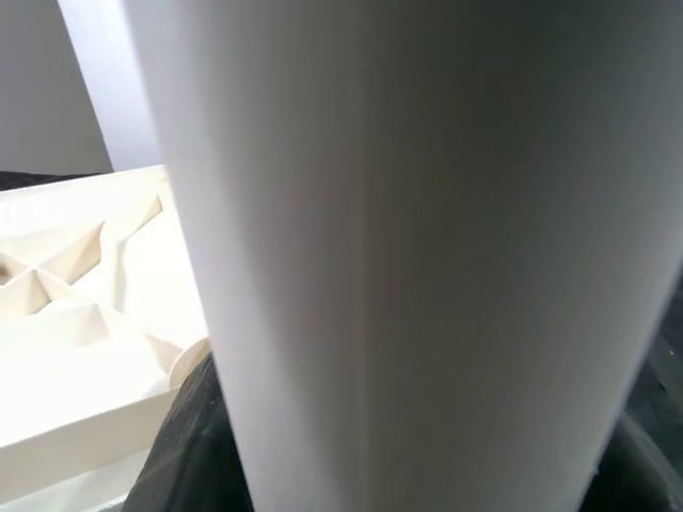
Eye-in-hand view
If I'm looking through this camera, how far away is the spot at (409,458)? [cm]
I'd estimate 5.5cm.
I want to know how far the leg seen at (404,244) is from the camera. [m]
The depth is 0.045m.
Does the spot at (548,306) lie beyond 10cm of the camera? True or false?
false
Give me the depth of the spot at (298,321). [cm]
Roughly 5.1cm.
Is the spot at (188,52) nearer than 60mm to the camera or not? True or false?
true
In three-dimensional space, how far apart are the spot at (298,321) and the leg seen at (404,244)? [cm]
I'd say 1.6cm.
